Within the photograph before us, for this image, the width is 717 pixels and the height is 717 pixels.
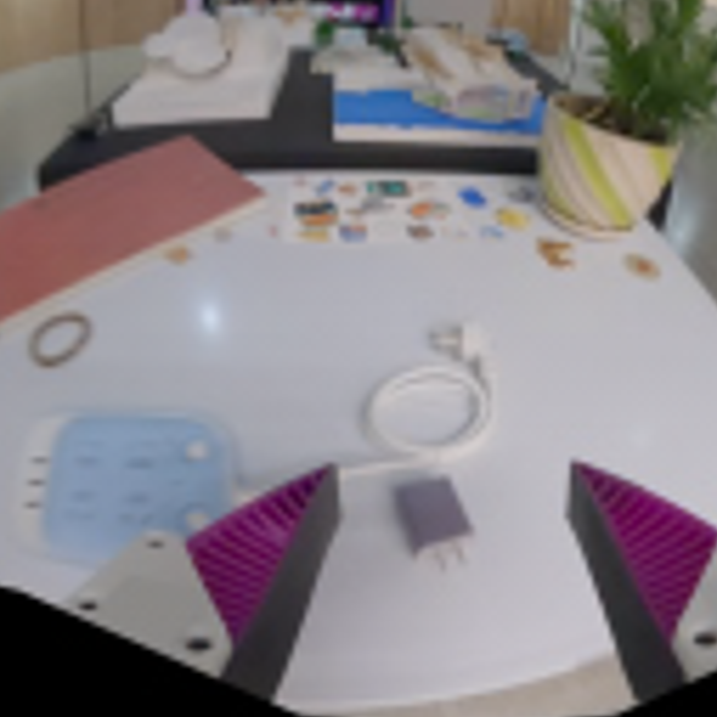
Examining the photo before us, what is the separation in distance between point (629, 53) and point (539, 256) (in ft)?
0.873

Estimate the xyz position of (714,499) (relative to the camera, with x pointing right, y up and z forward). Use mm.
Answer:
(278, -129, 313)

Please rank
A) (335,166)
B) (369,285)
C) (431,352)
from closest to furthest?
(431,352)
(369,285)
(335,166)

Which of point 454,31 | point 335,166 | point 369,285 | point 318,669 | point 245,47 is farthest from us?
point 454,31

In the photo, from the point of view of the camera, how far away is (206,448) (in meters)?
0.323

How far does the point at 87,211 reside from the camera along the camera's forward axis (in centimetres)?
55.6

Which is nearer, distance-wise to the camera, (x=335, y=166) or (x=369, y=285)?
(x=369, y=285)

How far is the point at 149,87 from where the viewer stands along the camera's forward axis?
0.822 meters

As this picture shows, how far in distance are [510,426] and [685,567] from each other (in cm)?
30.1

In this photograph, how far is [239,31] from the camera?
925 mm

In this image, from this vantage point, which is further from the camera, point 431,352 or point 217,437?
point 431,352

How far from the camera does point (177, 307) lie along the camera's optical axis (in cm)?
45.9

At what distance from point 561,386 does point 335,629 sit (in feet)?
0.900

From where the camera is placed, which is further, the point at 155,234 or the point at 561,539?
the point at 155,234

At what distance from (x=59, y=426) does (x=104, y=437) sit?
0.060m

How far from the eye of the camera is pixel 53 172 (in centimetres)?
72.4

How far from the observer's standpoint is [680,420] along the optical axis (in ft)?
1.222

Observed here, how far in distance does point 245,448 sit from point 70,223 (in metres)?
0.411

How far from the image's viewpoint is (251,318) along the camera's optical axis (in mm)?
453

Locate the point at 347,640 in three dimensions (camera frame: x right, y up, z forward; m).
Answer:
(-0.016, -0.173, 0.264)

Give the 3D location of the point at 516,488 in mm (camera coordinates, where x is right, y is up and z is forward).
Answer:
(110, -97, 338)

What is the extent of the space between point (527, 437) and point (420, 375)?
0.327 ft

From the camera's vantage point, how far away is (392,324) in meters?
0.453
